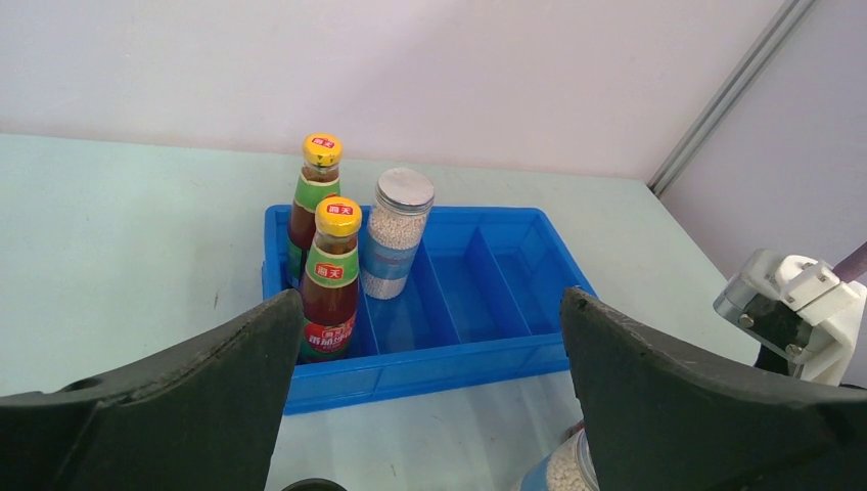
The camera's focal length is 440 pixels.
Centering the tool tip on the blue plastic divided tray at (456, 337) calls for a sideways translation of 22 mm to the right.
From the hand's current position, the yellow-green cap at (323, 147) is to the left.
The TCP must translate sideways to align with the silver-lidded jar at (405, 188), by 27 mm to the left.
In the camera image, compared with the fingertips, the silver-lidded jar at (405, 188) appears higher.
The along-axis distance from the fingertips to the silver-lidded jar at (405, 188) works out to 234 mm.
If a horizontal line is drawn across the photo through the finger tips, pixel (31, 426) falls below it.
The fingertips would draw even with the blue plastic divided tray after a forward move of 127 mm.
